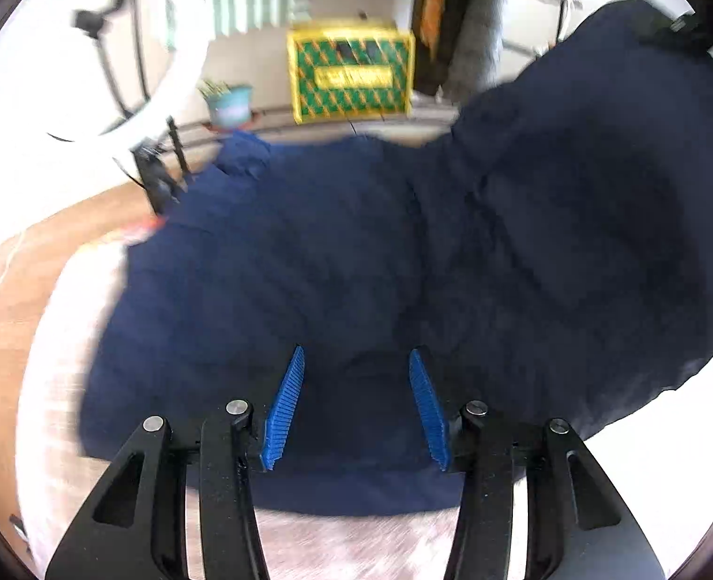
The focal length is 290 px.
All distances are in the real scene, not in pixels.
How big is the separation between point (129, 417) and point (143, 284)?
0.10 m

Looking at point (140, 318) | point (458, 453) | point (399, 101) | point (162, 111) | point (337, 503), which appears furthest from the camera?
point (399, 101)

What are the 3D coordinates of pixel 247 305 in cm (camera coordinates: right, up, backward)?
(-6.8, -1.0, -17.4)

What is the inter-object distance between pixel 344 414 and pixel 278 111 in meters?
0.90

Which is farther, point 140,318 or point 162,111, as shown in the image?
point 162,111

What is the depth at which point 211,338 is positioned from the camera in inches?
6.31

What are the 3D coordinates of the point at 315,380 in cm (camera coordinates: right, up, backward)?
(-2.2, -5.0, -15.4)

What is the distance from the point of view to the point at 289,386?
3.65 inches

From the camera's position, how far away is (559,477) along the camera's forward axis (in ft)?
0.14

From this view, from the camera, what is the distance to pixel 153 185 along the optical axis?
291 millimetres

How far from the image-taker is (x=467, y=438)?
65 millimetres

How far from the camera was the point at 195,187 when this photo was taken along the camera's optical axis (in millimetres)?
253

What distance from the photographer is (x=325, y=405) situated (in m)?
0.14

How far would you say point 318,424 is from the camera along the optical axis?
5.48 inches

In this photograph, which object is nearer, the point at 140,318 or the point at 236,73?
the point at 140,318

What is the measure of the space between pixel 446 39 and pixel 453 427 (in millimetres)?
856

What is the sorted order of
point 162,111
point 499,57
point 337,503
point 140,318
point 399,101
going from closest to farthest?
1. point 337,503
2. point 140,318
3. point 162,111
4. point 499,57
5. point 399,101

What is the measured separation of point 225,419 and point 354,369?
9.5 centimetres

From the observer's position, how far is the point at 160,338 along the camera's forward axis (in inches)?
6.13

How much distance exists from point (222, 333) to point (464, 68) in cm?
76.8

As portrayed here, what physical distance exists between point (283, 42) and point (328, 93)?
1.107ft

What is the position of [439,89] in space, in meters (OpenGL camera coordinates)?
(0.237, 0.567, -0.659)
